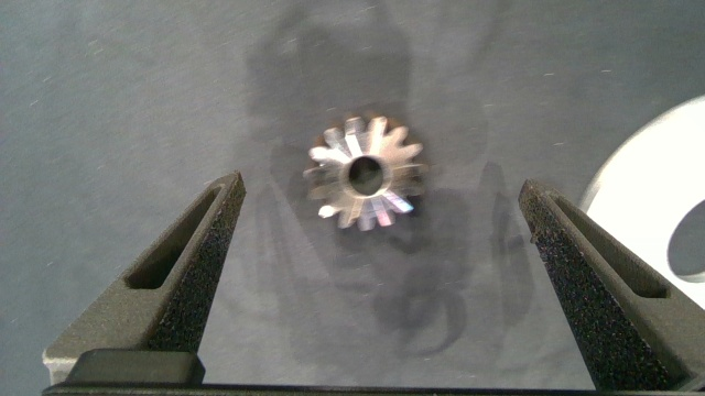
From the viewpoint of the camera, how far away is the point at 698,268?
0.583 feet

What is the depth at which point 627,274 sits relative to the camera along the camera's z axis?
0.087 metres

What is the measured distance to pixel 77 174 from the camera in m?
0.146

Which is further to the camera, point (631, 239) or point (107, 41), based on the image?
point (631, 239)

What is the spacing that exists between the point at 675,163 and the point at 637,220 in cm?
2.8

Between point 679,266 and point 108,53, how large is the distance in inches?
10.71

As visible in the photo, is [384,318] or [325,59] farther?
[384,318]

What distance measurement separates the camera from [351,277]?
172mm

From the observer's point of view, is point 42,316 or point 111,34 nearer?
point 111,34

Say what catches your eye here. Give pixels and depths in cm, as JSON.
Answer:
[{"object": "smaller gear", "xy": [366, 174], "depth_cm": 13.5}]

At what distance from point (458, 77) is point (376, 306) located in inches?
4.45

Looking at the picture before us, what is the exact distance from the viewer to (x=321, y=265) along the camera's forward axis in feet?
0.553

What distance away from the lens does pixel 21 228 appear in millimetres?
152

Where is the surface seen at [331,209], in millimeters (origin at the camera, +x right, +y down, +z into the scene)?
(-8, 4, 130)

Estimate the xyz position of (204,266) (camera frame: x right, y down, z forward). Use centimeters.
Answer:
(-3.9, 1.8, 9.3)

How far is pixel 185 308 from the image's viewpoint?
0.082m

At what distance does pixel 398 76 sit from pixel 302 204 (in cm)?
6.7

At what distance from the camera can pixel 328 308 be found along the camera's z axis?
0.580ft
